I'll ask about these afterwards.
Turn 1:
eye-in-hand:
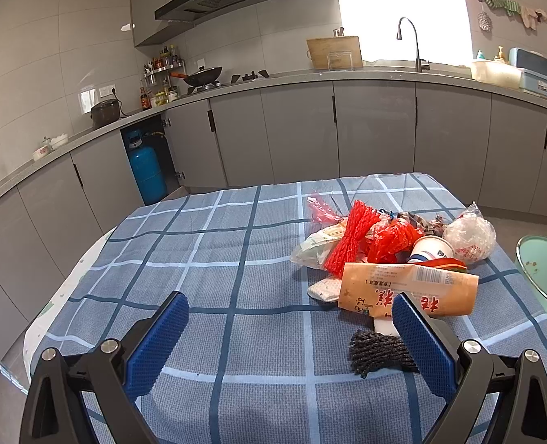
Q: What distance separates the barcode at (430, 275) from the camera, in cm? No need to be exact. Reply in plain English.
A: Estimated at 22 centimeters.
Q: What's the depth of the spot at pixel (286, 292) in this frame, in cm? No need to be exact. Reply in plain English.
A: 35 centimeters.
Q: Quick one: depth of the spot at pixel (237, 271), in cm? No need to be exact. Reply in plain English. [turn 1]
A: 40 centimeters or so.
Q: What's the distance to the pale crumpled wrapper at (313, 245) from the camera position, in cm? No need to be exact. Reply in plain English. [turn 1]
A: Its depth is about 33 centimeters.
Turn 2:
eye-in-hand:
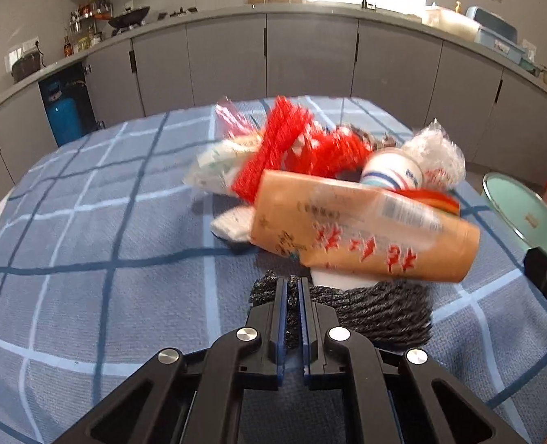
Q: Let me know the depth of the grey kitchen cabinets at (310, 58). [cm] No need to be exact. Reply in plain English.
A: Its depth is about 101 centimeters.
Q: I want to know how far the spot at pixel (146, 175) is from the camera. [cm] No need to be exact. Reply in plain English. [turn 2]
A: 32 centimeters.
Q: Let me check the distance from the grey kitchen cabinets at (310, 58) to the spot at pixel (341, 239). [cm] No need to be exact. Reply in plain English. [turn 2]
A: That's roughly 116 centimeters.
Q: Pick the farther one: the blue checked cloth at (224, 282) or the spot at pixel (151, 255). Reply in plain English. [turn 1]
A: Looks like the spot at pixel (151, 255).
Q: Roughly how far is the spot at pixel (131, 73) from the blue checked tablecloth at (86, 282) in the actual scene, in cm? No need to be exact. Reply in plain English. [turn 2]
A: Roughly 152 centimeters.
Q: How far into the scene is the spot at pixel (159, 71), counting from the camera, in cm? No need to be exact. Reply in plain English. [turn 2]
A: Close to 115 centimeters.
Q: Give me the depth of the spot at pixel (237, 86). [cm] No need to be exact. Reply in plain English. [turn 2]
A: Roughly 117 centimeters.
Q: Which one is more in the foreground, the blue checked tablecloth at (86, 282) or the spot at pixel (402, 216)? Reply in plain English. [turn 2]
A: I'd say the spot at pixel (402, 216).
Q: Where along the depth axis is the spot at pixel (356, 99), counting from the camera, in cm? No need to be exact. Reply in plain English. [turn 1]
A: It's about 112 centimeters away.
